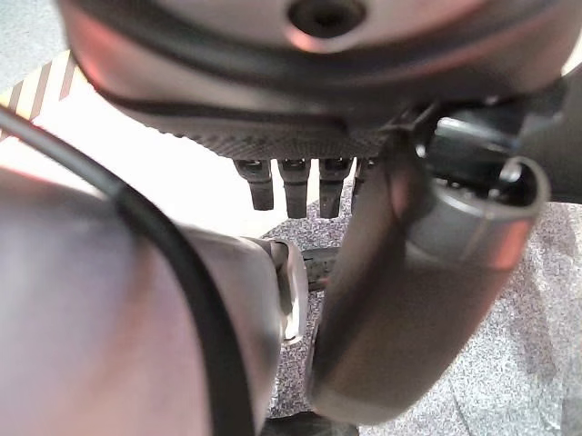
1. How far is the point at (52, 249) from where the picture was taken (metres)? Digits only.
0.066
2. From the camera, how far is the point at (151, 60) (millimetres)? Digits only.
50
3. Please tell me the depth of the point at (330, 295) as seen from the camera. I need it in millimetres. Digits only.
82
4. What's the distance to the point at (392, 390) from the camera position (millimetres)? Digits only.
73
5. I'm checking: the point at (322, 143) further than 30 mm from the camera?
Yep.
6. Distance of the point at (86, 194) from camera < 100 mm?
Yep.
